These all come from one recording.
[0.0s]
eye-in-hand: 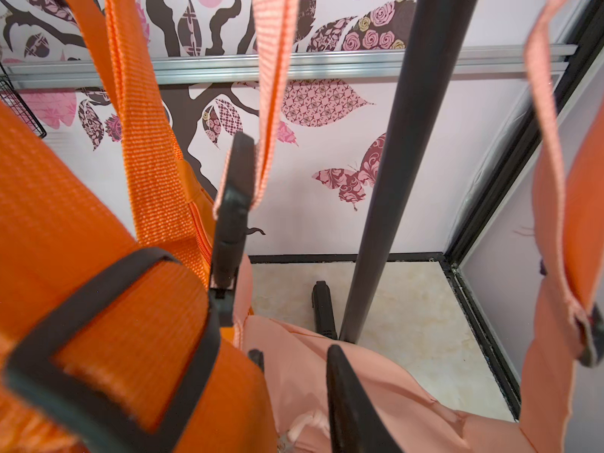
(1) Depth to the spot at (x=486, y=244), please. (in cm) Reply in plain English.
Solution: Its depth is about 60.0 cm.
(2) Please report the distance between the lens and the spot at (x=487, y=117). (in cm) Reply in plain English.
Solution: It's 47.0 cm away.
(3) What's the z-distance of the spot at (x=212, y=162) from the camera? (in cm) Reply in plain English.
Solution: Close to 51.9 cm.
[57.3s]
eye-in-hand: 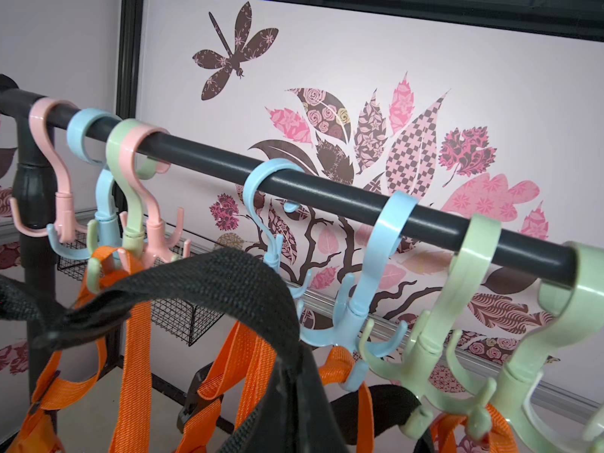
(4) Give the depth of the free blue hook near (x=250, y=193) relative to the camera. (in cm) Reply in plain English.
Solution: Approximately 16.3 cm.
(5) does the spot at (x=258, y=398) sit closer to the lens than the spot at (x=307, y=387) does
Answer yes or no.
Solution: No.
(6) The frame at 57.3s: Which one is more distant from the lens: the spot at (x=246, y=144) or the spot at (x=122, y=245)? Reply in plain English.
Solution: The spot at (x=246, y=144) is further.
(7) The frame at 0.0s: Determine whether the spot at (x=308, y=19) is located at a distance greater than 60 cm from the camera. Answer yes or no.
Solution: No.
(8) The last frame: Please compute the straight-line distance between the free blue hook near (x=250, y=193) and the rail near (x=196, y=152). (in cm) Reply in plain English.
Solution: Roughly 4.8 cm.
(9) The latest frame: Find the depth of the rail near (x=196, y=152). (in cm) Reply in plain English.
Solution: Roughly 17.0 cm from the viewpoint.
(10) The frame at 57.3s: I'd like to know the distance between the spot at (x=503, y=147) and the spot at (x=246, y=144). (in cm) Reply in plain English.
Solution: I get 48.3 cm.
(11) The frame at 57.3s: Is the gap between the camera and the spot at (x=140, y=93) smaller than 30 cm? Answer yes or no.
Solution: No.
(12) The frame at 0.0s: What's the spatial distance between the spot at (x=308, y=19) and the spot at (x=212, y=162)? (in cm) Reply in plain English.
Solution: About 29.7 cm.
